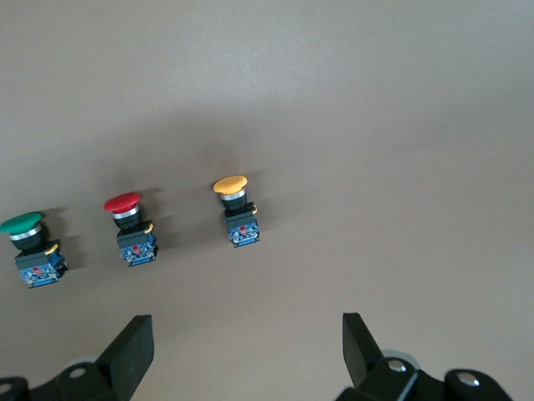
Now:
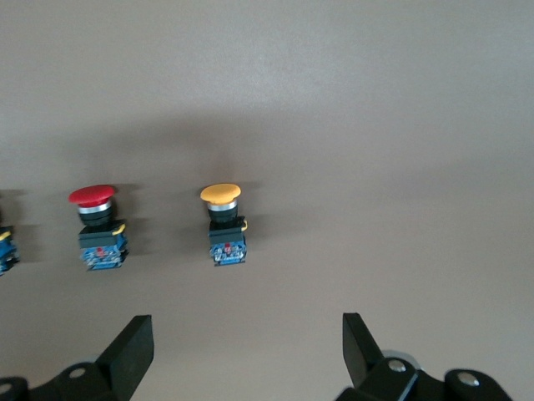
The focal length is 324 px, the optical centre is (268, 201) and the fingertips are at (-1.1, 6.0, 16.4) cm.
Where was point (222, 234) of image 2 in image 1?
[237, 219]
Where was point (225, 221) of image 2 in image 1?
[238, 208]
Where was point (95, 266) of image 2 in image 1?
[134, 262]
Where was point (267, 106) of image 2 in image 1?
[258, 105]
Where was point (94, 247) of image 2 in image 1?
[131, 246]
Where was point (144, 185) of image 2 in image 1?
[164, 187]
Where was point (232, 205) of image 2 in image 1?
[241, 193]
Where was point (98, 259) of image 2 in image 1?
[135, 256]
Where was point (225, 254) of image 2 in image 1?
[242, 236]
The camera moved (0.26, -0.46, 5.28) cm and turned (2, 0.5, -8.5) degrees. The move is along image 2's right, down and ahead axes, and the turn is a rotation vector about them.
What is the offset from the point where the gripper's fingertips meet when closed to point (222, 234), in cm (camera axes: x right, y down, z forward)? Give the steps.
Same point in image 1: (237, 219)
Lens distortion: small
Without the rotation = (237, 219) rotated by (-2, -0.5, 8.5) degrees = (231, 225)
Shift in x = 231 - 222 = 9 px, too small to triangulate
Depth by eye ~ 32.1 cm
Right of the camera = (x - centre x) * depth / focal length = (222 - 268) * 32.1 / 324 = -4.6 cm
Down from the camera = (y - centre y) * depth / focal length = (234 - 201) * 32.1 / 324 = 3.3 cm
From the fingertips = (right, down, depth) - fingertips = (-4.6, 3.3, 32.1) - (-1.1, 6.0, 16.4) = (-3.5, -2.7, 15.7) cm
Between the fingers? no
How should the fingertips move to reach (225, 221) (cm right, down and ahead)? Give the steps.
Same point in image 1: (238, 208)
Lens distortion: small
Without the rotation = (238, 208) rotated by (-2, -0.5, 8.5) degrees = (234, 215)
Shift in x = 234 - 225 = 9 px, too small to triangulate
Depth by eye ~ 32.0 cm
Right of the camera = (x - centre x) * depth / focal length = (225 - 268) * 32.0 / 324 = -4.2 cm
Down from the camera = (y - centre y) * depth / focal length = (221 - 201) * 32.0 / 324 = 2.0 cm
From the fingertips = (right, down, depth) - fingertips = (-4.2, 2.0, 32.0) - (-1.1, 6.0, 16.4) = (-3.1, -4.0, 15.6) cm
Between the fingers? no
